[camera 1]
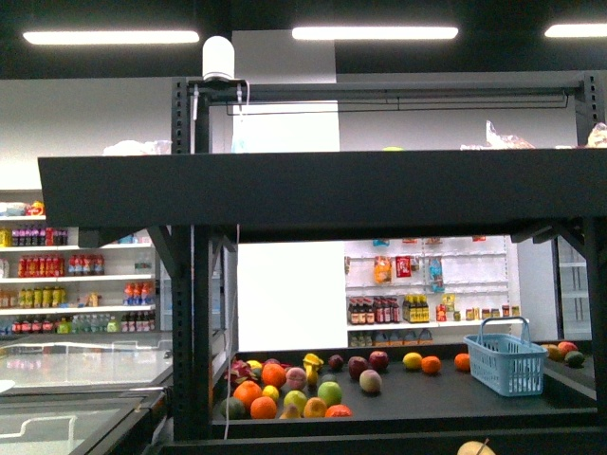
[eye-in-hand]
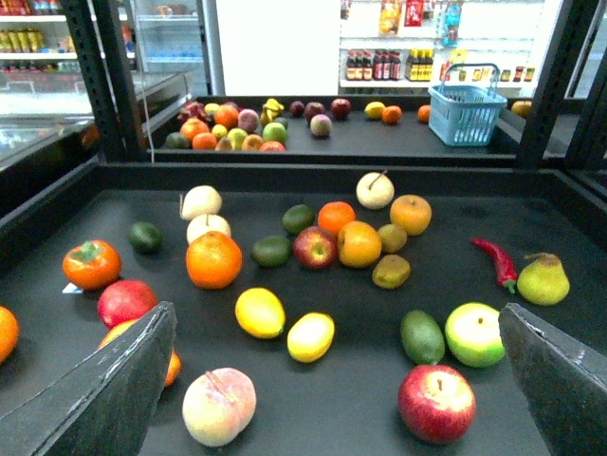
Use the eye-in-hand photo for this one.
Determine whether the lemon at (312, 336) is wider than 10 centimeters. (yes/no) No
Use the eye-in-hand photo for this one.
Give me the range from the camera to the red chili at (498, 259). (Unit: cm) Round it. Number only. 73
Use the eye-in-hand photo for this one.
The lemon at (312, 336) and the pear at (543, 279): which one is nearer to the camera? lemon
